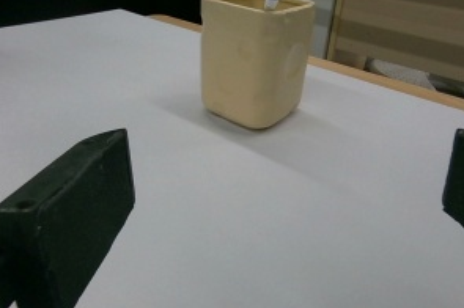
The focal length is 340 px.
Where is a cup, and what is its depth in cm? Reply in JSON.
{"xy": [257, 38], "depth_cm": 26.7}
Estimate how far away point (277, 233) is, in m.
0.212
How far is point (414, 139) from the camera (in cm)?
32.6
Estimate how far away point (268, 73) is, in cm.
28.2
